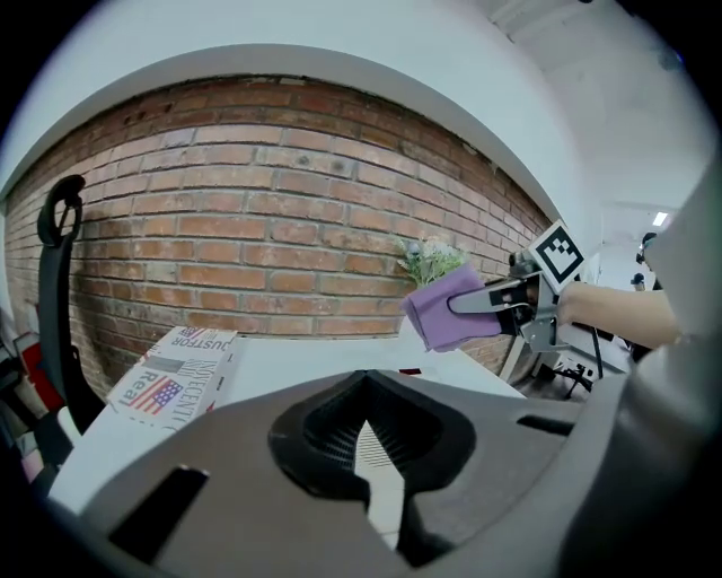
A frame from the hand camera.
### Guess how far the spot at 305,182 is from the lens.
0.354 metres.

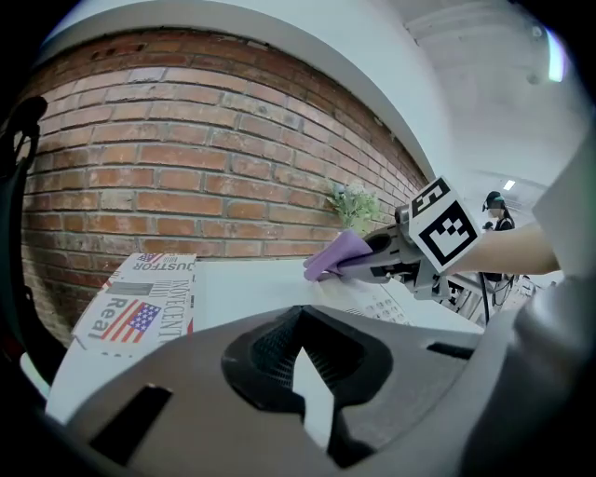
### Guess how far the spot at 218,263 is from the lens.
0.367 metres.

